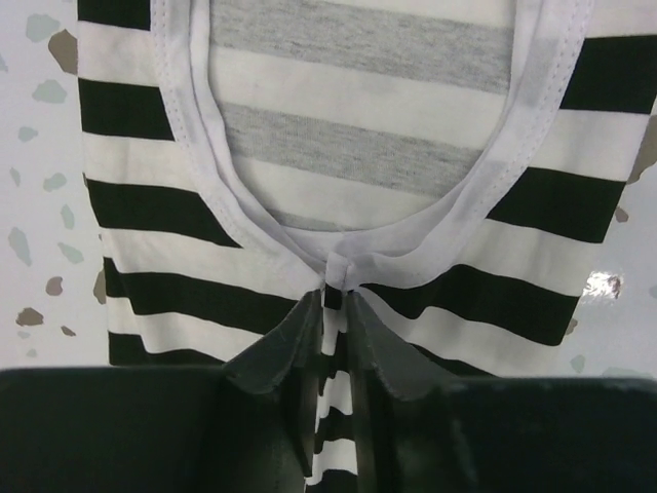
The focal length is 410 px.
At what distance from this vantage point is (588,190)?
0.442 ft

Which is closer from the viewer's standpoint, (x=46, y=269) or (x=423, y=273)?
(x=423, y=273)

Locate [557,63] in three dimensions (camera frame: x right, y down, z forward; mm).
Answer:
(72, -62, 130)

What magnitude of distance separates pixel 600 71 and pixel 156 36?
15.4cm

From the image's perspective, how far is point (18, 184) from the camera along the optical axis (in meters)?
0.190

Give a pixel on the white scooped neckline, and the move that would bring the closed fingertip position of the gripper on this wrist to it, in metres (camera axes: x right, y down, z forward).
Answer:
[429,261], offset (0.036, -0.015, 0.001)

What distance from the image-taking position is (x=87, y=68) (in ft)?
0.495

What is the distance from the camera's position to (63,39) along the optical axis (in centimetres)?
16.4

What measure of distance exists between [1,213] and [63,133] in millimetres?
60

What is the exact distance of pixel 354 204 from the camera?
0.520 ft

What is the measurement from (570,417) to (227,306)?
6.39 inches

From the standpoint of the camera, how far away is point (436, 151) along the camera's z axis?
14.7 centimetres

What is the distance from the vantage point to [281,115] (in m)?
0.154

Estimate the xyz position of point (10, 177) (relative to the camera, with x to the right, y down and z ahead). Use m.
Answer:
(-0.155, -0.036, 0.190)

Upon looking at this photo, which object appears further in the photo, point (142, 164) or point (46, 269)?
point (46, 269)

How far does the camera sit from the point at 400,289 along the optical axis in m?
0.157

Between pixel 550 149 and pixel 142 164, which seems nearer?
pixel 550 149

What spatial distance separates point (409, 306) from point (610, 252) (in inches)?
2.95
